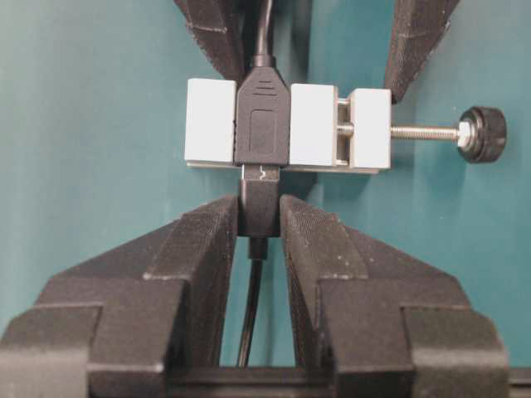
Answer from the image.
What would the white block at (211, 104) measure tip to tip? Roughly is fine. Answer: 1 inch.
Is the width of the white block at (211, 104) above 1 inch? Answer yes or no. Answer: No.
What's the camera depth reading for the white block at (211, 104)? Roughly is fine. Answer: 6 inches.
